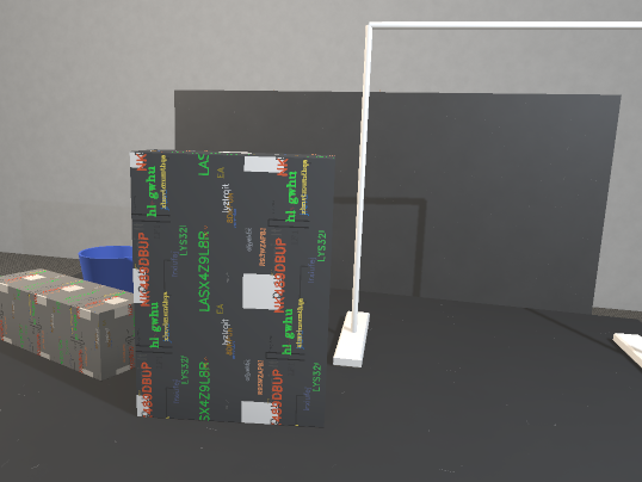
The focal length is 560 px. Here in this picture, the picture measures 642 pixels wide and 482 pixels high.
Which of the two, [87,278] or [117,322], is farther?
[87,278]

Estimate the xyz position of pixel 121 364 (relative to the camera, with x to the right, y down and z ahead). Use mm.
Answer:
(-200, 124, 552)

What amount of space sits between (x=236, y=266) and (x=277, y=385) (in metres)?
0.106

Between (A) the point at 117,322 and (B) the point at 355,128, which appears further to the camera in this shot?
(B) the point at 355,128

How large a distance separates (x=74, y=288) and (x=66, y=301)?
1.92 inches

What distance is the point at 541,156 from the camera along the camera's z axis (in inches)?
42.21

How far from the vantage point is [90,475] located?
38.9 centimetres

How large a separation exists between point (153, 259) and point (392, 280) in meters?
0.792

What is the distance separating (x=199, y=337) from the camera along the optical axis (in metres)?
0.456

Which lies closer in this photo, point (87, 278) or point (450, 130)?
point (87, 278)

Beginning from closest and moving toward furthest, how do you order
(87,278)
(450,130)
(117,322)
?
(117,322) → (87,278) → (450,130)

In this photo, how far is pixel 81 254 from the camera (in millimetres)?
706

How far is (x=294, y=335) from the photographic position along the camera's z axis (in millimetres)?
454

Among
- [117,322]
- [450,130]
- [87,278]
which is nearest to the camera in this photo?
[117,322]

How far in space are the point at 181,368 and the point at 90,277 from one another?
28.9cm

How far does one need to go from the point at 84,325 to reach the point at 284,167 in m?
0.268

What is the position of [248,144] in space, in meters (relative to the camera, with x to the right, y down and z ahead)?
(-0.156, -0.208, 1.202)

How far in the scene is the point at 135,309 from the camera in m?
0.454

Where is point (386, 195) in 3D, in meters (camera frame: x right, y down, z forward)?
(0.134, -0.095, 1.152)

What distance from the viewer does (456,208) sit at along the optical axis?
112.5 centimetres

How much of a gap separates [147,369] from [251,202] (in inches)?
6.61

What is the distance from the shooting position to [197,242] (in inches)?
17.39

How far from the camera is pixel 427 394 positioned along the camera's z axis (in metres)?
0.540
